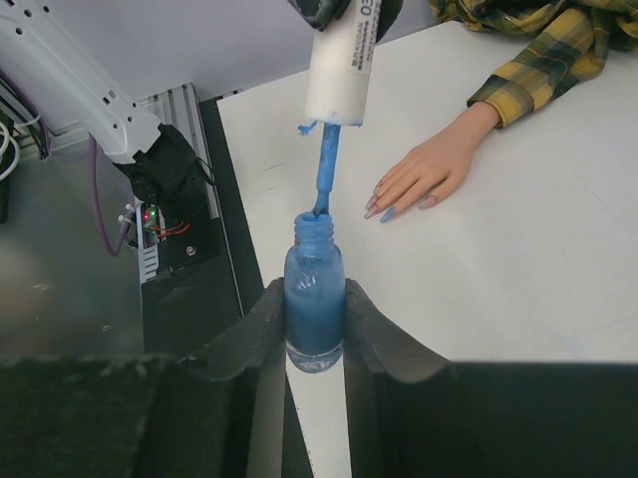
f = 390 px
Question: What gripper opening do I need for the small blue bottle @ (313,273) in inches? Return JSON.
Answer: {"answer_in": 0.7}

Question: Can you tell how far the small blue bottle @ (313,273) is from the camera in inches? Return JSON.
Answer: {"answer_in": 4.6}

